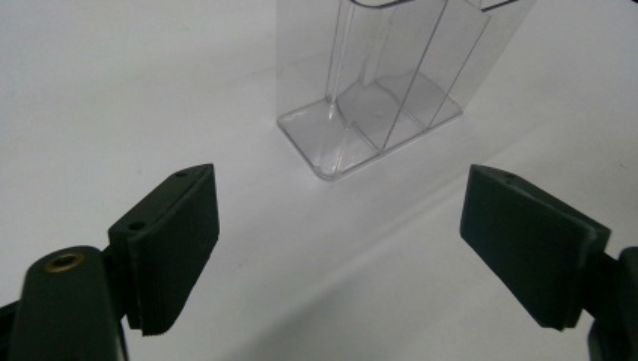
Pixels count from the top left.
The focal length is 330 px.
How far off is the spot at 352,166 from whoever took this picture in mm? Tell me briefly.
Close to 196 mm.
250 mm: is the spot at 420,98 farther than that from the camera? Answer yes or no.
no
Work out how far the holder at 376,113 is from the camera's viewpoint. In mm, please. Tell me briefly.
About 166 mm.
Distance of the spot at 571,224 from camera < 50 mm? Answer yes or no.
no
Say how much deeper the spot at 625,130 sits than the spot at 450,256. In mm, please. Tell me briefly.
Looks like 76 mm.
